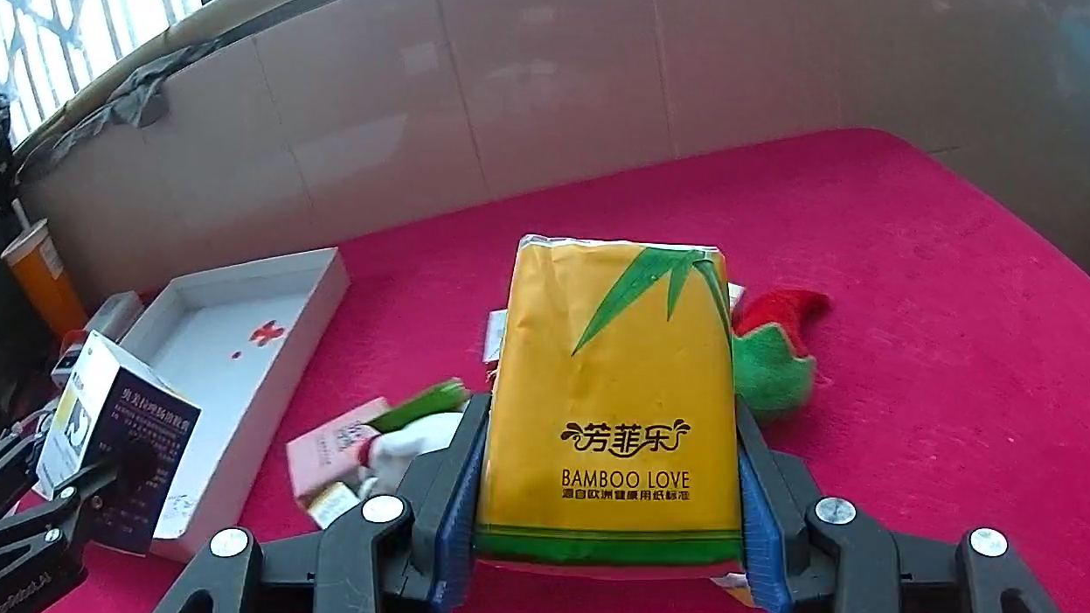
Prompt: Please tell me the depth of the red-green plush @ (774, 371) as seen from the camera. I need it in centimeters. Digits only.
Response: 24.3

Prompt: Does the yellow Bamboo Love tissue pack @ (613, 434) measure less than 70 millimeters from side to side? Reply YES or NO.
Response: YES

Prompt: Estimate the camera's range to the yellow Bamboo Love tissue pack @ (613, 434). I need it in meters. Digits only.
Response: 0.093

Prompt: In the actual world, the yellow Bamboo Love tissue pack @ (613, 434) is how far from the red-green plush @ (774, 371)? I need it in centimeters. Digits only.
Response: 17.1

